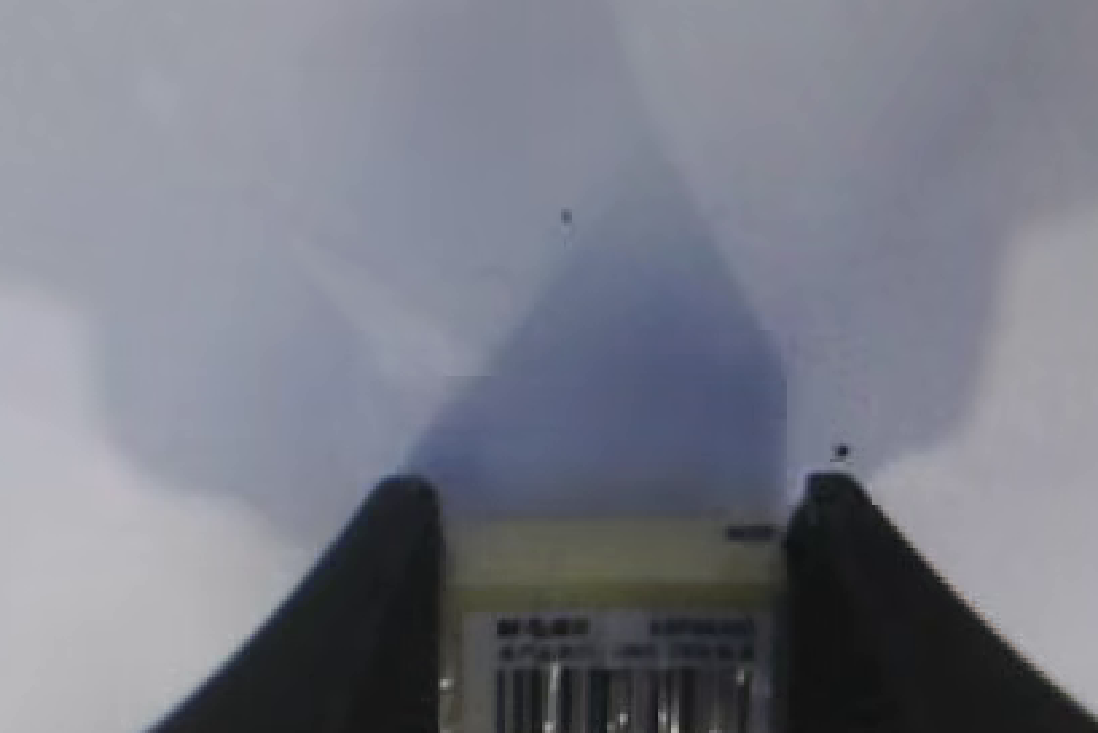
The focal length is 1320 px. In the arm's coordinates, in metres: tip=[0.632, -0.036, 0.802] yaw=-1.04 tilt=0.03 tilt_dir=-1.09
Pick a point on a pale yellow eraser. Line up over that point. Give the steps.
Pale yellow eraser: pixel (608, 683)
Spot straight below the gripper: (606, 515)
Gap right in the picture ~ -0.001 m
Gap up in the picture ~ -0.008 m
Picture right, in the arm's axes = (cos(yaw), sin(yaw)) = (cos(-1.04), sin(-1.04)) = (0.506, -0.862)
Picture up, in the arm's axes = (-sin(yaw), cos(yaw)) = (0.862, 0.506)
Move = gap right * picture right + gap up * picture up = -0.001 * (0.506, -0.862) + (-0.008) * (0.862, 0.506) = (-0.007, -0.003) m
Target = tip + move = (0.632, -0.036) + (-0.007, -0.003) = (0.625, -0.039) m
Length of the move = sqrt((-0.007)**2 + (-0.003)**2) = 0.008 m
Already lined up (within 0.02 m)? 0.008 < 0.02, so yes
